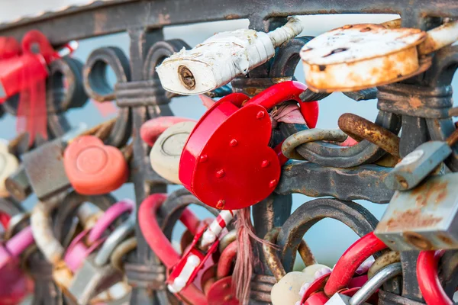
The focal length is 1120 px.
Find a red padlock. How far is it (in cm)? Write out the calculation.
Location: (237, 148)
Opposite edges: (198, 197), (291, 81)
Apparent span = sqrt((291 - 198)**2 + (197 - 81)**2) = 149 px
True span ~ 8.3 cm
Depth = focal length * true span / apparent span = 1120 * 8.3 / 149 = 62.4 cm
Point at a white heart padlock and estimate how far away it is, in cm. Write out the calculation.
Location: (170, 150)
Opposite edges: (161, 175), (181, 122)
Apparent span = sqrt((181 - 161)**2 + (175 - 122)**2) = 57 px
True span ~ 3.6 cm
Depth = focal length * true span / apparent span = 1120 * 3.6 / 57 = 70.7 cm
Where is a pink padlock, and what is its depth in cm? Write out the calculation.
Location: (95, 235)
Opposite edges: (66, 264), (128, 199)
Apparent span = sqrt((128 - 66)**2 + (264 - 199)**2) = 90 px
True span ~ 6.4 cm
Depth = focal length * true span / apparent span = 1120 * 6.4 / 90 = 79.6 cm
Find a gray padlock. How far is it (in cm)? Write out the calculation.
Location: (49, 165)
Opposite edges: (35, 194), (80, 124)
Apparent span = sqrt((80 - 35)**2 + (194 - 124)**2) = 83 px
True span ~ 5.9 cm
Depth = focal length * true span / apparent span = 1120 * 5.9 / 83 = 79.6 cm
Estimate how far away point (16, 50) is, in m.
0.84
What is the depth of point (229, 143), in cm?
61.5
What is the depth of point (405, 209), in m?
0.54
